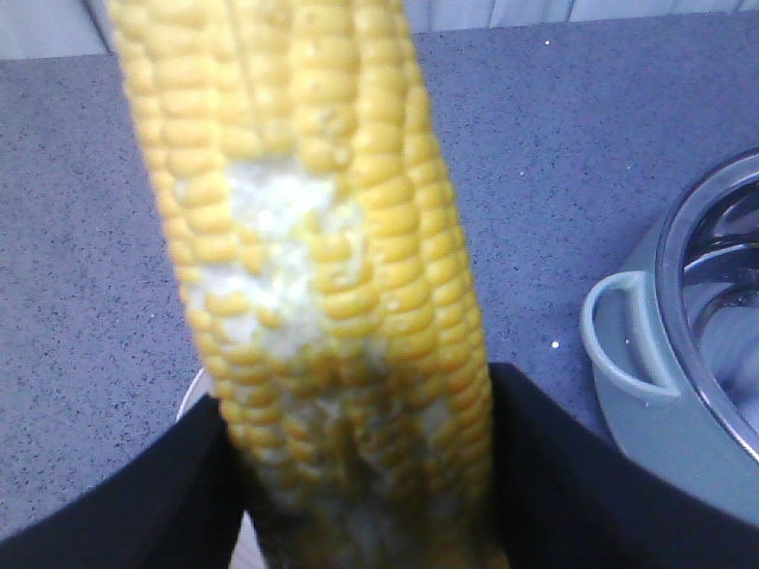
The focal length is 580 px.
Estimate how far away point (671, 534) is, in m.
0.062
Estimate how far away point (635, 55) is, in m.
0.599
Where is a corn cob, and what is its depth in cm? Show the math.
Pixel: (304, 192)
Opposite edges: (186, 313), (463, 240)
Size in pixels = √((463 - 186)² + (313 - 240)²) = 286 px
Real size ≈ 4.8 cm
Depth = focal length × real size / size in pixels = 580 × 4.8 / 286 = 9.7 cm
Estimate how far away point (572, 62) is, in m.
0.596
